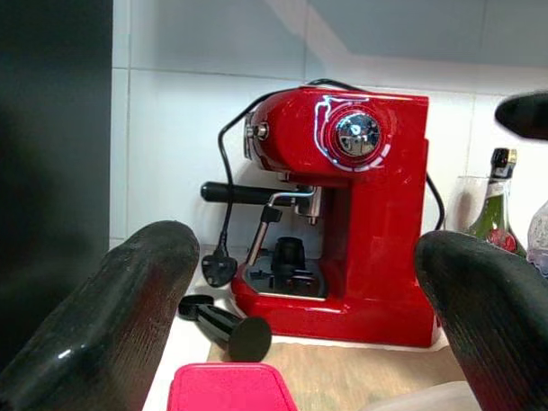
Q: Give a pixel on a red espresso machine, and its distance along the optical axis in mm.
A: (346, 217), 420 mm
